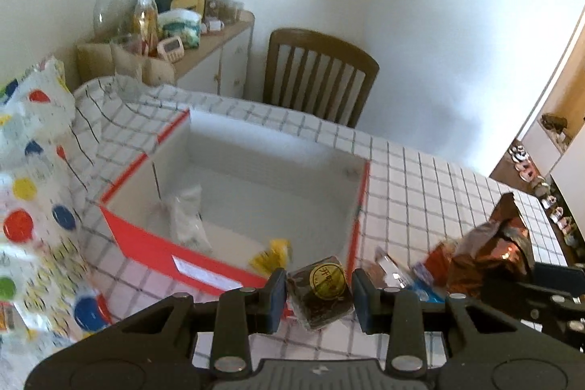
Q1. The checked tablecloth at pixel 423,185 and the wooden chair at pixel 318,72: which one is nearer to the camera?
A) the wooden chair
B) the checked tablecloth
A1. B

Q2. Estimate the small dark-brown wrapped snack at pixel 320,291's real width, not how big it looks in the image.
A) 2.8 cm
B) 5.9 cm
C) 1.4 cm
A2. A

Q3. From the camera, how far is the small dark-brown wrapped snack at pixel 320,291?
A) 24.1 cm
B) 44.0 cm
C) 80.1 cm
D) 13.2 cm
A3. D

